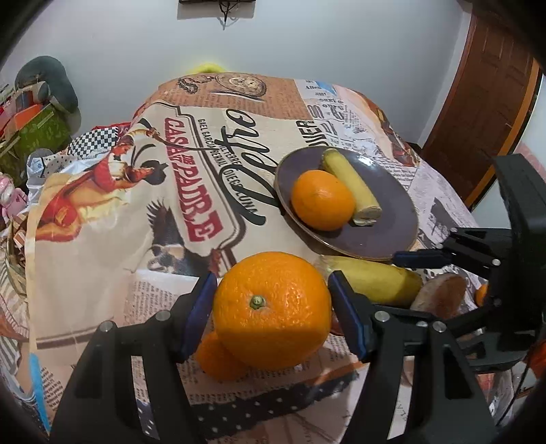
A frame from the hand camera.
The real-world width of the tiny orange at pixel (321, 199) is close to 6 cm.
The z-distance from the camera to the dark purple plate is 22 cm.
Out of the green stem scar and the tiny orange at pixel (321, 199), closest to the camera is the green stem scar.
